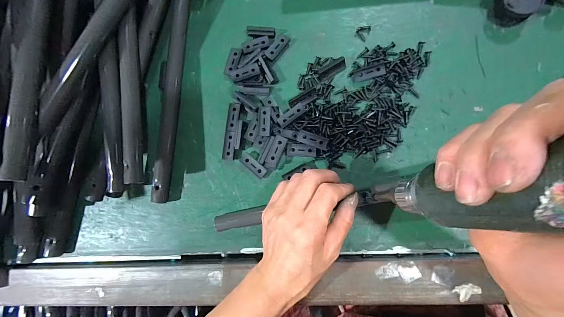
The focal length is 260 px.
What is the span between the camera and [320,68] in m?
0.321

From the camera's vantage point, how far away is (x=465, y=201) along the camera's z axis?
12.3 cm

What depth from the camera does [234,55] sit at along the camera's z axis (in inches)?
12.90

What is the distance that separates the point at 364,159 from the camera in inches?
12.10

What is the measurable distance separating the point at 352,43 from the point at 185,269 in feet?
1.111

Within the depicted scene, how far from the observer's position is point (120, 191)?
1.090 feet

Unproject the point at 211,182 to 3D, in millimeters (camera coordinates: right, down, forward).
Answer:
(-88, 29, 325)

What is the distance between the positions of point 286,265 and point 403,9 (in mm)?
328

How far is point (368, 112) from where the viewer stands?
308mm

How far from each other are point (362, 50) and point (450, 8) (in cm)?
11.7

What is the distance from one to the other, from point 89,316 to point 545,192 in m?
0.820

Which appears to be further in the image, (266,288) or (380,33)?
(380,33)

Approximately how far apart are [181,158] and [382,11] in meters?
0.310

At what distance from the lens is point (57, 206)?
321 millimetres

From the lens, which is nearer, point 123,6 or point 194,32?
point 123,6

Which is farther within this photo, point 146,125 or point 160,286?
point 146,125

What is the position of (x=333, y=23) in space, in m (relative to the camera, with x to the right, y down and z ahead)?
(0.065, -0.170, 0.330)

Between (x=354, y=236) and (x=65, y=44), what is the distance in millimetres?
398

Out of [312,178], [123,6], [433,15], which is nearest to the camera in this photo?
[312,178]

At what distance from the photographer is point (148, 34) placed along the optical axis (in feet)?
1.030

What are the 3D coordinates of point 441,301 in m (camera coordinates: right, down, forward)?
(0.168, 0.150, 0.277)

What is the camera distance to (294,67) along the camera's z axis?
329 mm

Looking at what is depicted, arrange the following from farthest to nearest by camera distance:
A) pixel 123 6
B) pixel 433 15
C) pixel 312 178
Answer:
1. pixel 433 15
2. pixel 123 6
3. pixel 312 178
